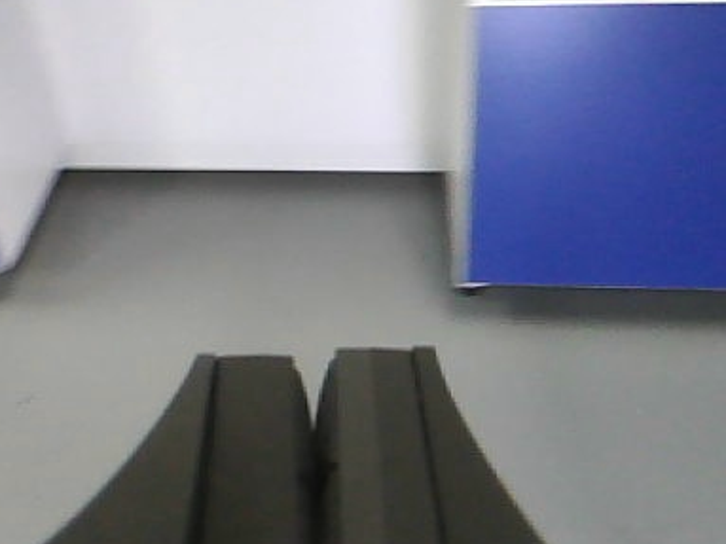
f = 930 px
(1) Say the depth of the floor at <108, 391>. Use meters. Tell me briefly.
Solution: Around 1.28 m.
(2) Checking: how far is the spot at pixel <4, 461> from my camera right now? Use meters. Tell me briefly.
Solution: The spot at pixel <4, 461> sits about 1.19 m away.
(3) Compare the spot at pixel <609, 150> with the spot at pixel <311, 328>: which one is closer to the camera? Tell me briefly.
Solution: The spot at pixel <609, 150>, I think.
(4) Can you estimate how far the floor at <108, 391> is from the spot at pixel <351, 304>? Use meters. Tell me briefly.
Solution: 0.37 m
